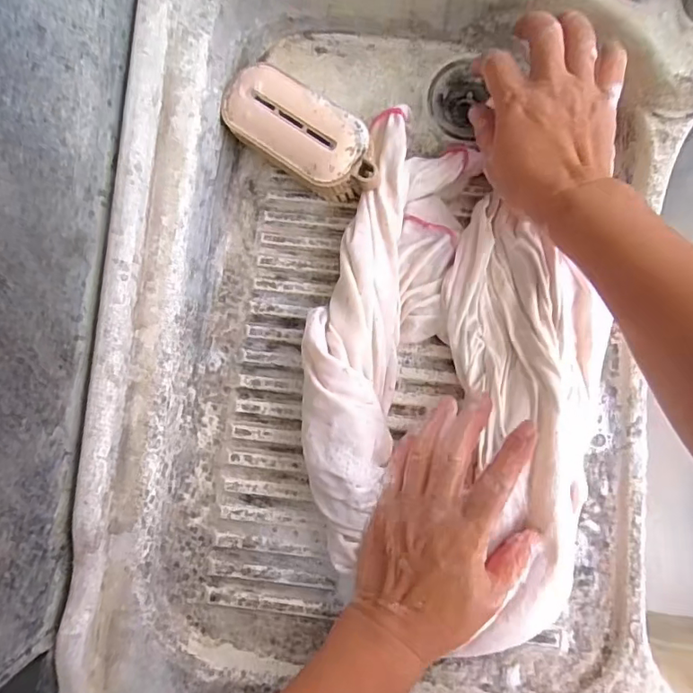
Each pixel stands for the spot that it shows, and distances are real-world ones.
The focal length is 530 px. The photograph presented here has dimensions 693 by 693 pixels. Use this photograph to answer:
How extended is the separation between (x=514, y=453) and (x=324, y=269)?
0.638 ft

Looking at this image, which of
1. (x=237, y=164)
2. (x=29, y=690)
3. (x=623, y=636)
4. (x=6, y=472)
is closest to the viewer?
(x=6, y=472)

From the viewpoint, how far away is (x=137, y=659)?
1.147 ft

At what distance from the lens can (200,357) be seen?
0.401 metres

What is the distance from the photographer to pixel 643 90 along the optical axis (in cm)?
38.4

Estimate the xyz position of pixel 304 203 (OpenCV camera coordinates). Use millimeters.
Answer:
(-33, -114, 424)

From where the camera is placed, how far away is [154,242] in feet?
1.196

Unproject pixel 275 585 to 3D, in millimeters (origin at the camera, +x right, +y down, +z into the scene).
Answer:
(-50, 167, 370)

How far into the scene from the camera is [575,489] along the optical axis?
35.9 centimetres

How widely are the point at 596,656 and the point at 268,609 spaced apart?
22.3cm

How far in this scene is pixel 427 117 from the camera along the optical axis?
44.2 centimetres

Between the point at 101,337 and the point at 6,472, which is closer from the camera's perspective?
the point at 6,472

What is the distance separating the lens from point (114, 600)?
1.154 feet

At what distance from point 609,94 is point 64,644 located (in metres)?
0.496

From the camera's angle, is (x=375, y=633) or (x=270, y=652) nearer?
(x=375, y=633)

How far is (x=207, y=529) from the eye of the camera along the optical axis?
37.8cm

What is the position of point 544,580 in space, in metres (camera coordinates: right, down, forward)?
(0.124, 0.147, 0.333)

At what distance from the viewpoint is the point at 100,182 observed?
347 mm

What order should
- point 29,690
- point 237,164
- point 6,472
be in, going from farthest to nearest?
point 237,164, point 29,690, point 6,472

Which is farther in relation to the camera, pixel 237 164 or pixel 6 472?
pixel 237 164

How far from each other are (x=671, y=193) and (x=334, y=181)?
0.360 meters

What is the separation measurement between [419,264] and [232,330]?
15.0cm

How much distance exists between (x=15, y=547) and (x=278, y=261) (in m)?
0.251
